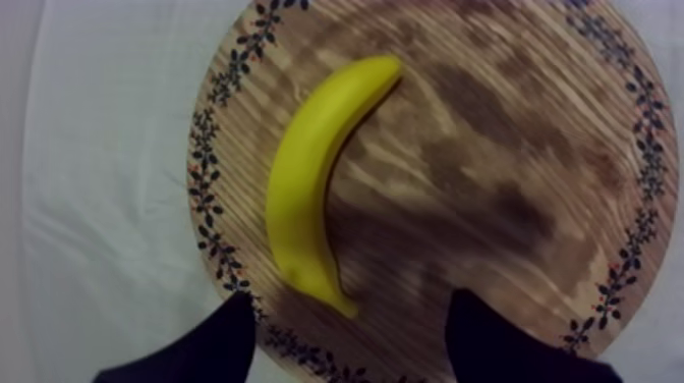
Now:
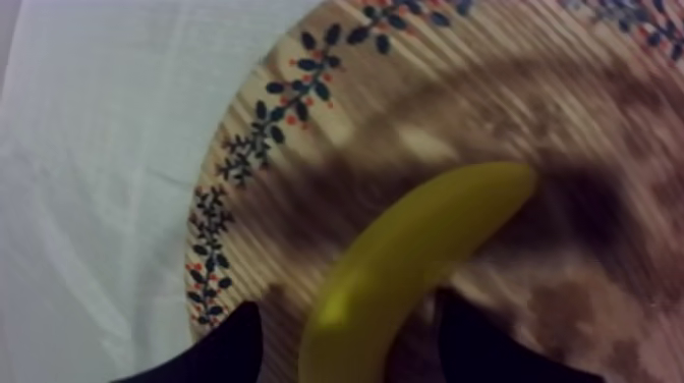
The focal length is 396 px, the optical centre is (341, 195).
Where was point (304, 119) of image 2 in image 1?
[261, 56]
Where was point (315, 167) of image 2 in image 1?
[269, 85]
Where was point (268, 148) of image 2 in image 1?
[239, 77]
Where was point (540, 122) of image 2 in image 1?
[407, 35]
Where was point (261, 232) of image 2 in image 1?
[237, 133]
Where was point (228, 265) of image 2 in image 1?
[217, 161]
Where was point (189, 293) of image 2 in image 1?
[190, 190]
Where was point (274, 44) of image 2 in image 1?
[240, 14]
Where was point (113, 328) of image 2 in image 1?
[130, 247]
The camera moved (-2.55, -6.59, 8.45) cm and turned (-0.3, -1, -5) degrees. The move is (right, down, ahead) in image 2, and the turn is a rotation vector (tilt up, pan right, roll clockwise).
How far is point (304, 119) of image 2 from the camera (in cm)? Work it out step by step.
In image 1: (261, 56)
Lens distortion: too large to triangulate
Depth by eye: about 16.5 cm
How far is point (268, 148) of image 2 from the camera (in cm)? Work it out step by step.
In image 1: (239, 77)
Lens distortion: too large to triangulate
Depth by eye: about 17.1 cm
